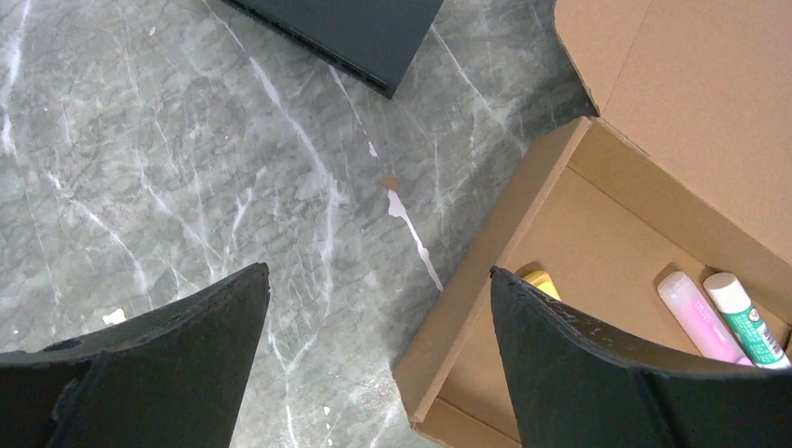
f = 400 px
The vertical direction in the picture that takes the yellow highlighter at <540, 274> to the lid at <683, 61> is up.
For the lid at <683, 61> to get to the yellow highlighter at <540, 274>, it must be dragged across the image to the left.
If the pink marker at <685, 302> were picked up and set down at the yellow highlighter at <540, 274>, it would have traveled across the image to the left.
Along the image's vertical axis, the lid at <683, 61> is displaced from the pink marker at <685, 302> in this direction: up.
